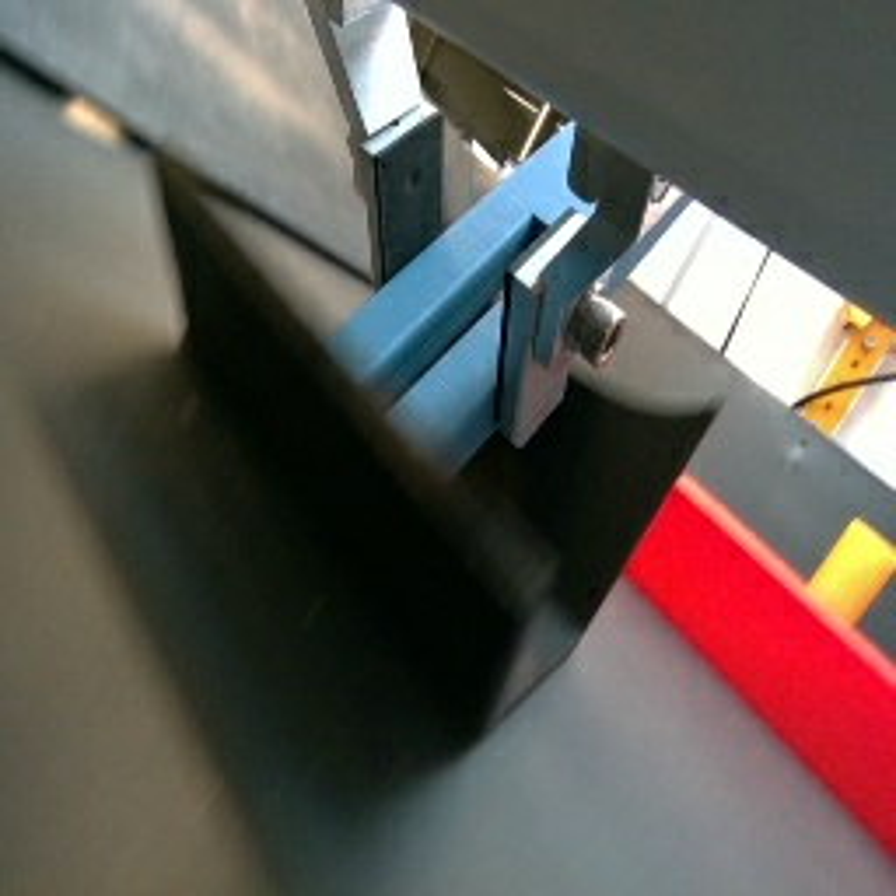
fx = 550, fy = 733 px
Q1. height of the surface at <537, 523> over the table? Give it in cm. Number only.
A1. 1.9

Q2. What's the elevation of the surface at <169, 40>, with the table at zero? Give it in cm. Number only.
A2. 4.3

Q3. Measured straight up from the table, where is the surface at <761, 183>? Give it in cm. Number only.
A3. 8.2

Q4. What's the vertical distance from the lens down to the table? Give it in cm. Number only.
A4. 6.0

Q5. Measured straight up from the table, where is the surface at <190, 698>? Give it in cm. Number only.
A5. 0.0

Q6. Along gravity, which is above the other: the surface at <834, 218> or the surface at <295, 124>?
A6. surface at <834, 218>

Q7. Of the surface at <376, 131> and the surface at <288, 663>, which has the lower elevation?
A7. surface at <288, 663>

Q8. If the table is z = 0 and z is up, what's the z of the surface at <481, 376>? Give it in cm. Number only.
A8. 4.5

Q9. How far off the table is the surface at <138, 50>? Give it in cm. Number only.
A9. 3.1

